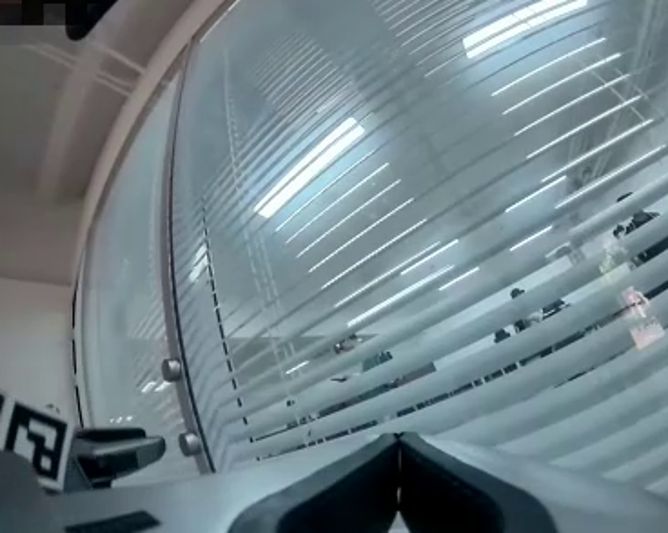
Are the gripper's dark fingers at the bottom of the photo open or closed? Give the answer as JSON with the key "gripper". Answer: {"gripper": "closed"}
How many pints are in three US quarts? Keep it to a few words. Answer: Six US pints
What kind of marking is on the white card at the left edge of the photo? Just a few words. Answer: A black-and-white, blocky square marker
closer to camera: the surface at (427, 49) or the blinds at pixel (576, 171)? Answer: The blinds at pixel (576, 171).
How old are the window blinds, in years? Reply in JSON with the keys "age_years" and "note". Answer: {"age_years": null, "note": "The age of the blinds can't be told from a photo."}
